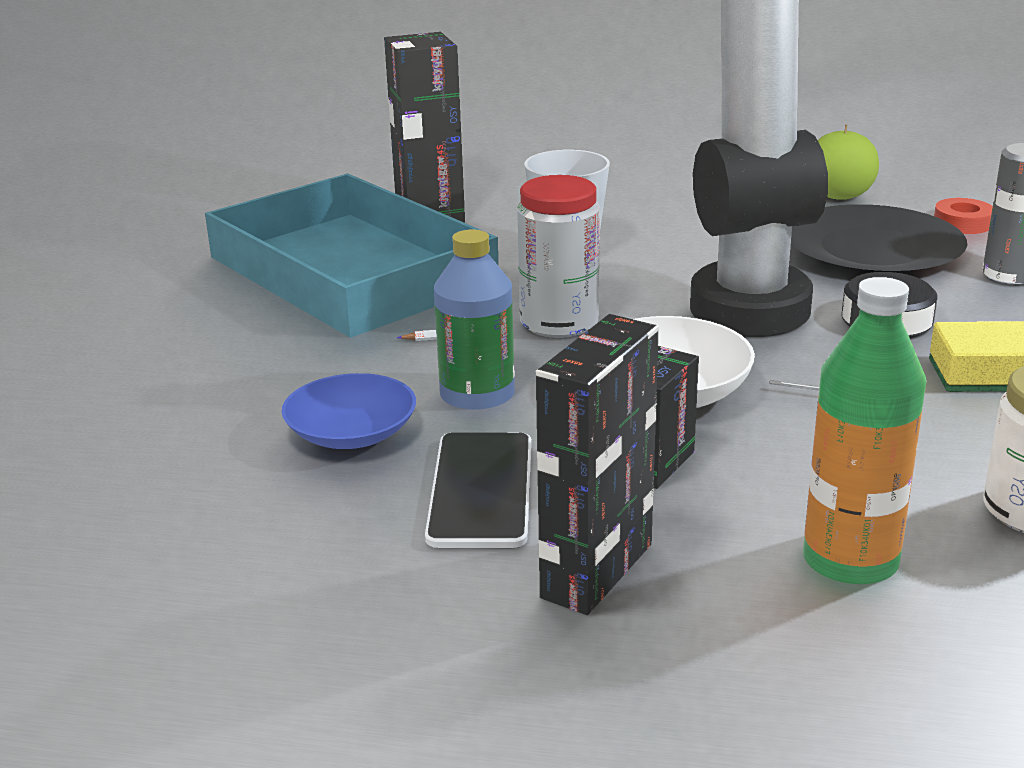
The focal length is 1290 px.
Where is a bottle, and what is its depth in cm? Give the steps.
Location: (474, 326)
Opposite edges: (471, 230), (476, 408)
Span in the image = sqrt((476 - 471)**2 + (408 - 230)**2) = 178 px
Real span ~ 15.2 cm
Depth = focal length * real span / span in the image = 1290 * 15.2 / 178 = 110.2 cm
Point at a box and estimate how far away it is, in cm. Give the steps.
Location: (596, 460)
Opposite edges: (588, 614), (598, 322)
Span in the image = sqrt((598 - 588)**2 + (614 - 322)**2) = 292 px
Real span ~ 19.3 cm
Depth = focal length * real span / span in the image = 1290 * 19.3 / 292 = 85.3 cm
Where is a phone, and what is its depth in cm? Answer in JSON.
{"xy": [480, 491], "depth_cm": 97.2}
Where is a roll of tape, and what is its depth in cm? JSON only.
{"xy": [965, 214], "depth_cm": 141.9}
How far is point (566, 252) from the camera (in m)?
1.170
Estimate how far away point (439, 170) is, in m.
1.436
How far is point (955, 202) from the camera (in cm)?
145.2
